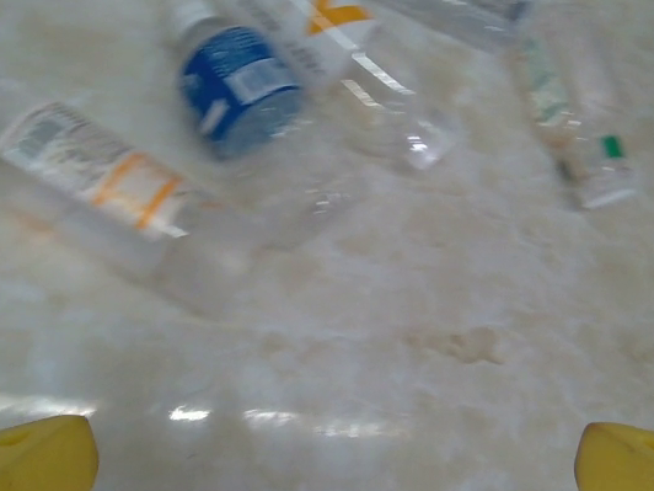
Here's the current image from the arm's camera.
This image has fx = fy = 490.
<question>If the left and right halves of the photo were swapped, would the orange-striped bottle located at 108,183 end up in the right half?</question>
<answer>Yes</answer>
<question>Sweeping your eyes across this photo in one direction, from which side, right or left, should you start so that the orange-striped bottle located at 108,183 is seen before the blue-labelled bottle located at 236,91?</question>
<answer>Left</answer>
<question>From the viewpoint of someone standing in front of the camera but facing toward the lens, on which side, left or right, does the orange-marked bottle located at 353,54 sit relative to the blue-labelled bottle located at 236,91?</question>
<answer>Left</answer>
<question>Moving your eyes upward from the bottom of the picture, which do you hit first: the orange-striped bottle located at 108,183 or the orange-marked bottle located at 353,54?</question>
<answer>The orange-striped bottle</answer>
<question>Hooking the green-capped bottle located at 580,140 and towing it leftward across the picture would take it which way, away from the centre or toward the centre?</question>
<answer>Toward the centre</answer>
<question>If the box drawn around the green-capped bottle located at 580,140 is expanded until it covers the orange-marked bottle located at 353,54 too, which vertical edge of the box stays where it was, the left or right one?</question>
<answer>Right</answer>
